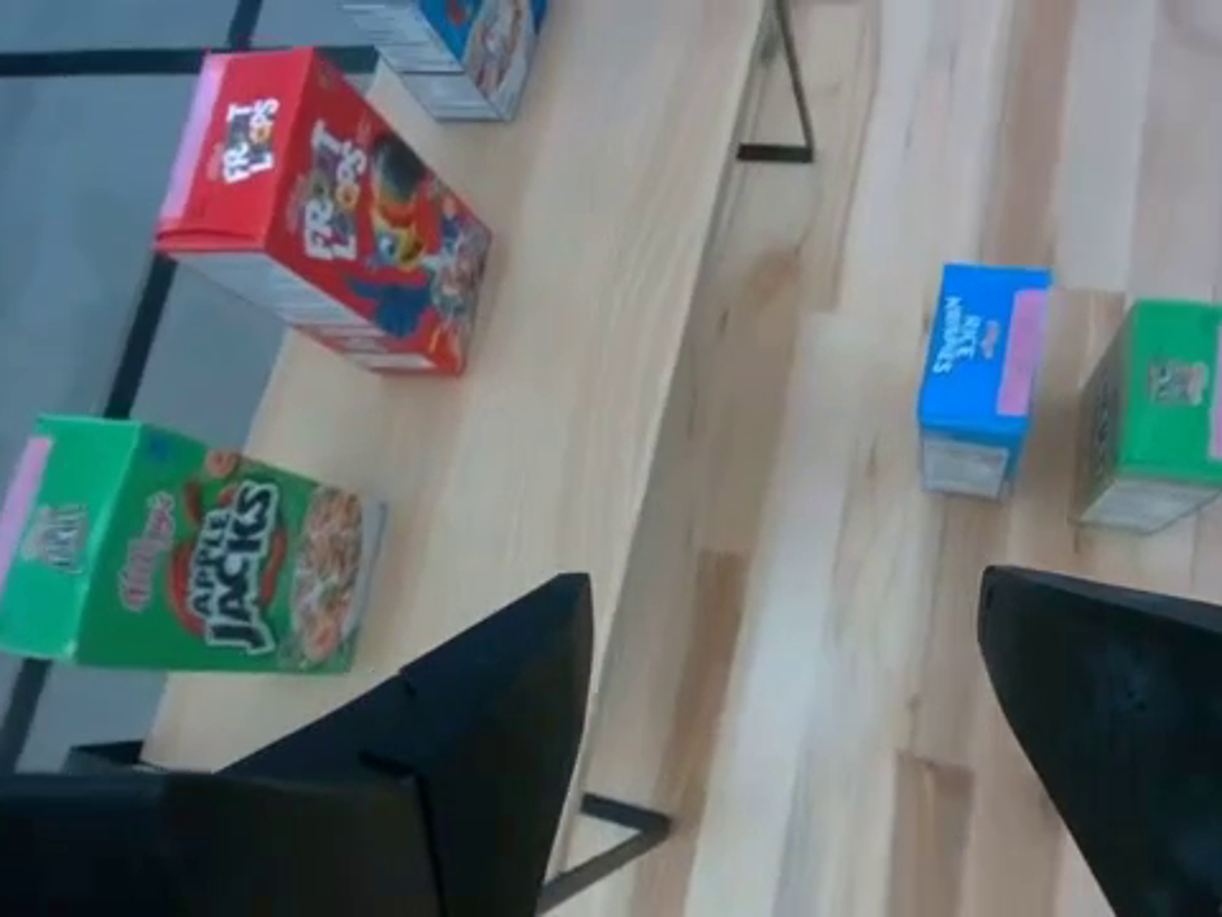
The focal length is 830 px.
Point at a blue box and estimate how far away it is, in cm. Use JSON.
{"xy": [986, 345], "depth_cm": 33.4}
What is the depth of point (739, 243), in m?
0.515
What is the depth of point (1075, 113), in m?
0.481
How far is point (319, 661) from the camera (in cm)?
31.9
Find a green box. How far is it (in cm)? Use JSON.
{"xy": [1167, 390], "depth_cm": 31.1}
